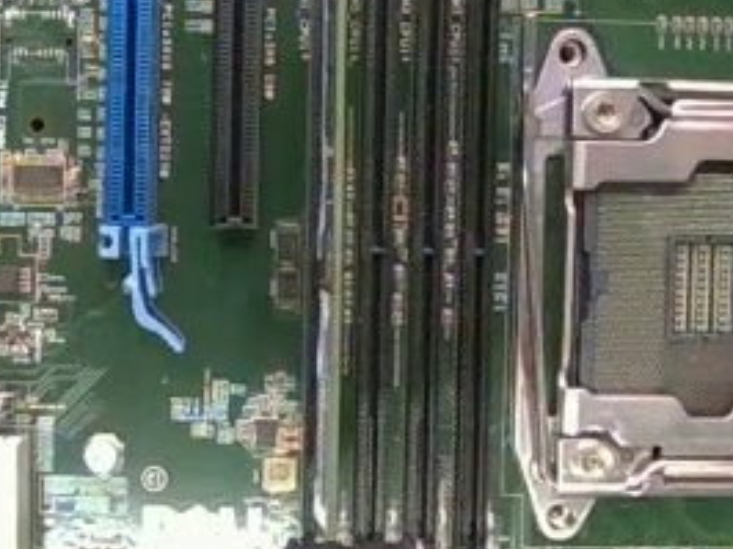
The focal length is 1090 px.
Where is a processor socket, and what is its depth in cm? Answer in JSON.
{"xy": [701, 285], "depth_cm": 22.1}
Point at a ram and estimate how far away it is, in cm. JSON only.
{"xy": [323, 169], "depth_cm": 21.8}
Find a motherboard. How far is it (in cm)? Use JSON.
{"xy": [37, 423], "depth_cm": 22.0}
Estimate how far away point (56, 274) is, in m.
0.219
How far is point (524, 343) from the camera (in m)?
0.221
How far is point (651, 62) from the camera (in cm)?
22.2
